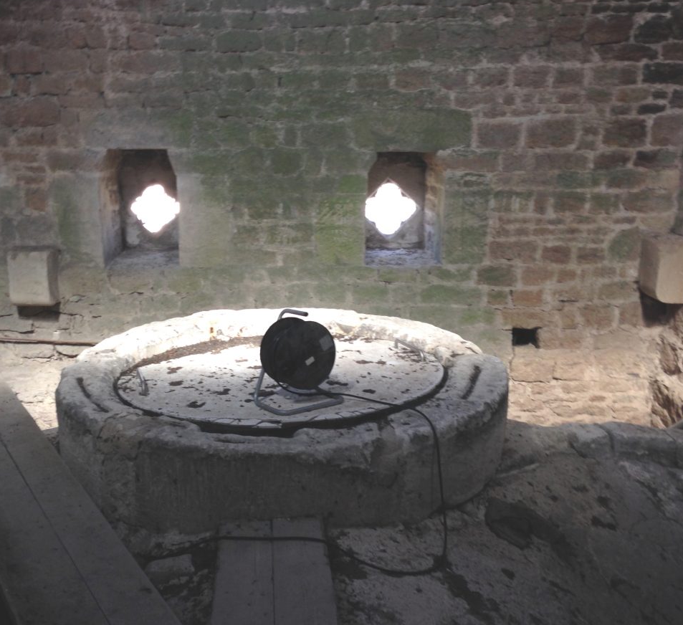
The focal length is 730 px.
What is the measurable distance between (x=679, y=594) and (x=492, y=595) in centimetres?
73

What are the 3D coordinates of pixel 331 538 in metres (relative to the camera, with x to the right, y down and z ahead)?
(-0.04, 0.82, 2.66)

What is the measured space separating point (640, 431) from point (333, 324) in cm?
171

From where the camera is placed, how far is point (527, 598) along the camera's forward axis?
8.27 ft

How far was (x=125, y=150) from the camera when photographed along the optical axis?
5.51 metres

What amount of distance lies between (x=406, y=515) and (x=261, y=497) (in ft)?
1.88

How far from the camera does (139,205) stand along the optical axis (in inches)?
230

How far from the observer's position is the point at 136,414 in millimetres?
2863

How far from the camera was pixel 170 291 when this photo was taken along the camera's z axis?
17.9 ft

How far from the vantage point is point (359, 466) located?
2.67 metres

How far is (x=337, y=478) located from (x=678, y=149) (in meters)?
3.89

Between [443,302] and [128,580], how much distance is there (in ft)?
11.7

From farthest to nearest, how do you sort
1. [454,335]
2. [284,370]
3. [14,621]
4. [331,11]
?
[331,11]
[454,335]
[284,370]
[14,621]

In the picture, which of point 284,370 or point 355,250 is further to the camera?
point 355,250

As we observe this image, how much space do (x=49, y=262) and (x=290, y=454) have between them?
3432 mm

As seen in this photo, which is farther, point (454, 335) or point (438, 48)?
point (438, 48)

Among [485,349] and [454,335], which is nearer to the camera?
[454,335]

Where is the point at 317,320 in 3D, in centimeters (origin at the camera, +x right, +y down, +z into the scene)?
(-14, 4, 421)

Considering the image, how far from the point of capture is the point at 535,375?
547cm

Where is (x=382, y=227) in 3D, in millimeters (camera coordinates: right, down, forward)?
(326, -677, 5841)

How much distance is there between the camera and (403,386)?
10.8ft

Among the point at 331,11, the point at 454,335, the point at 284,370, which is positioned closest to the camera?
the point at 284,370

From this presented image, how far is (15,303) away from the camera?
5.40 meters
